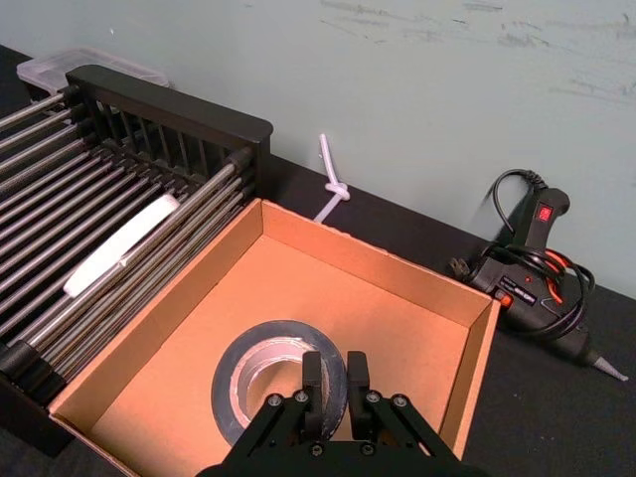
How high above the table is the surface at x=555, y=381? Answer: 0.0 cm
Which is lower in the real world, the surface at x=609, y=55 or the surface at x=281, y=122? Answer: the surface at x=281, y=122
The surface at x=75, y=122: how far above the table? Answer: 3.3 cm
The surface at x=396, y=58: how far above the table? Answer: 12.2 cm
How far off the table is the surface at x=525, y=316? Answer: 2.3 cm
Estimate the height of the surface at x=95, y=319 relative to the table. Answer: 5.7 cm
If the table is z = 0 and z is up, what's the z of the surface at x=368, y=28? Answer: 13.8 cm
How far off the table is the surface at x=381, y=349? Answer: 0.0 cm
